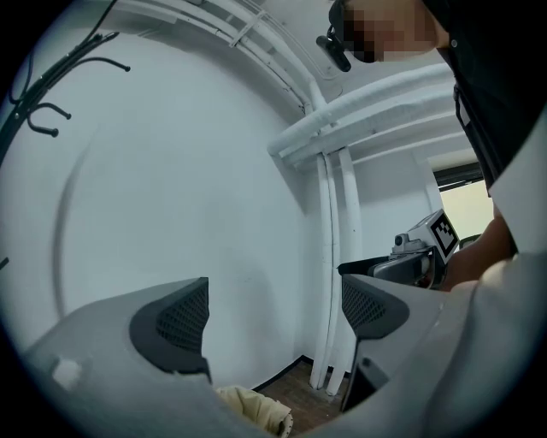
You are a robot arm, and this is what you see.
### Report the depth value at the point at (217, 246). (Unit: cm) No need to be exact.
Approximately 62 centimetres.

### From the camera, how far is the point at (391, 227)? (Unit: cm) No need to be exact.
Approximately 70 centimetres.

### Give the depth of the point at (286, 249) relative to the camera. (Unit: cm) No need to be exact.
Approximately 100 centimetres.

